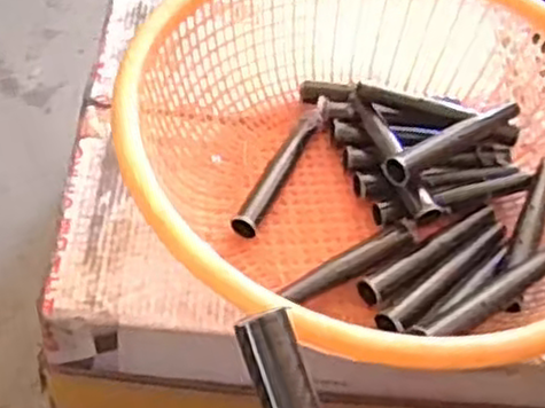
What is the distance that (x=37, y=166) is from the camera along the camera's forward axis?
41.69 inches

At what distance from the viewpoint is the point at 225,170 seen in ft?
2.427

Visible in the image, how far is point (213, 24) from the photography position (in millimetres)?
725

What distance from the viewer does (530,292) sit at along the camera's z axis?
0.665m

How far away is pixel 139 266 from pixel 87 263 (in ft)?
0.136

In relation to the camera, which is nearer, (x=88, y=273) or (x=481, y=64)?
(x=88, y=273)

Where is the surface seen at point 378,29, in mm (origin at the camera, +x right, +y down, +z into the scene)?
(100, -166, 789)

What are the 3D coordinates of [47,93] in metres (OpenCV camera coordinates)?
(-0.308, -0.152, 1.124)

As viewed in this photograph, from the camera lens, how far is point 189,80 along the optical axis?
723 millimetres

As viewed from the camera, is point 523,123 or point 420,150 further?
point 523,123

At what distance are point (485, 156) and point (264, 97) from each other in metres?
0.210

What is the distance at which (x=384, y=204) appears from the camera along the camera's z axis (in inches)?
27.37

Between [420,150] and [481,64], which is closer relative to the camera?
[420,150]

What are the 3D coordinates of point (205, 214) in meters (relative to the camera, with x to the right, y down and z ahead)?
(-0.057, 0.009, 0.706)

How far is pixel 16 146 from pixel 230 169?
1.472ft

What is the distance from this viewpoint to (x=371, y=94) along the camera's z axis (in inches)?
29.05

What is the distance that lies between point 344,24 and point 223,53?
124 millimetres

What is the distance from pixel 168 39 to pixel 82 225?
169 mm

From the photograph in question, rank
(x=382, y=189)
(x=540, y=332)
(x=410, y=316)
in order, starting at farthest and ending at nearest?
1. (x=382, y=189)
2. (x=410, y=316)
3. (x=540, y=332)

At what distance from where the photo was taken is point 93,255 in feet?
2.196

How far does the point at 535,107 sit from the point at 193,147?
31.0cm

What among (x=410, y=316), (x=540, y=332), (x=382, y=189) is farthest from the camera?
(x=382, y=189)

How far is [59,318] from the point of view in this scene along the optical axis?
62.9 centimetres
